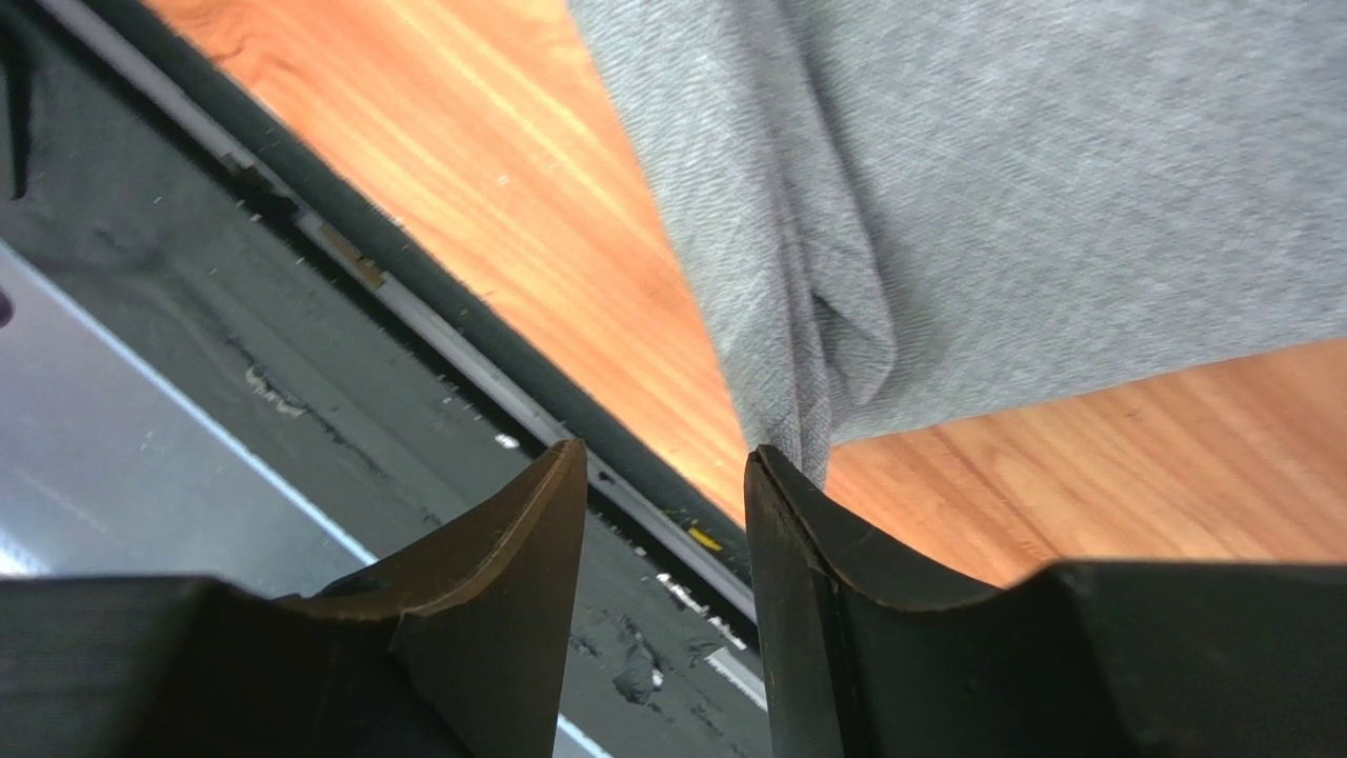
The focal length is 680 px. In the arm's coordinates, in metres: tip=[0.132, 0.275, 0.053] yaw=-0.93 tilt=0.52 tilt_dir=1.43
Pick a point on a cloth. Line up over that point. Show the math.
Cloth: at (1003, 196)
Going straight down, the gripper lands at: (722, 367)
Offset right in the picture ≈ 0.057 m
Offset up in the picture ≈ 0.053 m
Picture right, in the arm's axes = (cos(yaw), sin(yaw)) = (cos(-0.93), sin(-0.93)) = (0.598, -0.802)
Picture up, in the arm's axes = (-sin(yaw), cos(yaw)) = (0.802, 0.598)
Move = offset right × picture right + offset up × picture up = 0.057 × (0.598, -0.802) + 0.053 × (0.802, 0.598) = (0.077, -0.014) m
Target = tip + move = (0.132, 0.275) + (0.077, -0.014) = (0.209, 0.261) m
Distance to move = √(0.077² + (-0.014)²) = 0.078 m
Lined up before the move (within 0.02 m)? 0.078 ≥ 0.02, so no
